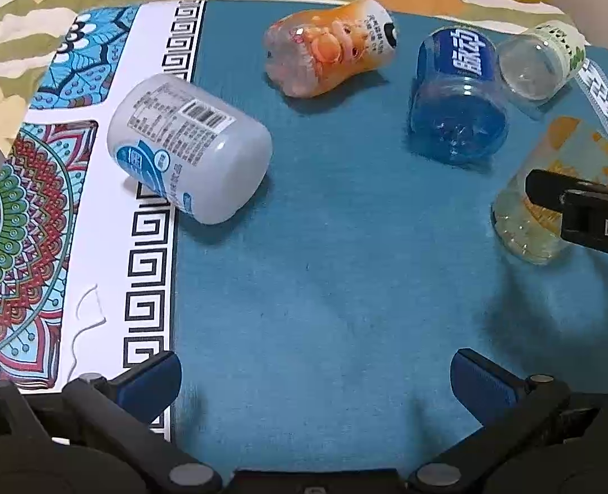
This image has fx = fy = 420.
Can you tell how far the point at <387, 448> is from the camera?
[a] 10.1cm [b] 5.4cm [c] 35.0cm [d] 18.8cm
[d] 18.8cm
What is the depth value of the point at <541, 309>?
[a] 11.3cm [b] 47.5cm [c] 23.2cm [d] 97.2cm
[c] 23.2cm
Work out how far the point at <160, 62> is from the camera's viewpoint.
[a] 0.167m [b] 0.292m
[b] 0.292m
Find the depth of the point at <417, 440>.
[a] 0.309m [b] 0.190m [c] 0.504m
[b] 0.190m
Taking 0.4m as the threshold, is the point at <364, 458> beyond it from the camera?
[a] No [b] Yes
[a] No
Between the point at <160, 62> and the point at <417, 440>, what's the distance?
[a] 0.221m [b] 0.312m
[b] 0.312m
